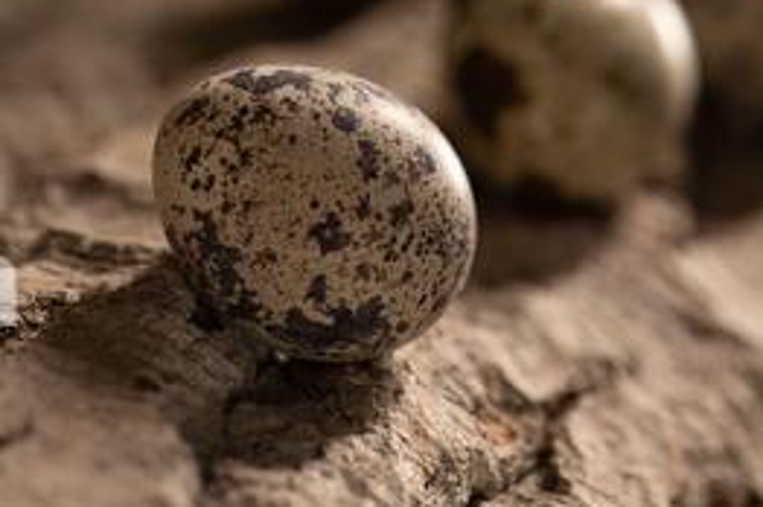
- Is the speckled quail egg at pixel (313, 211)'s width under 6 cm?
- yes
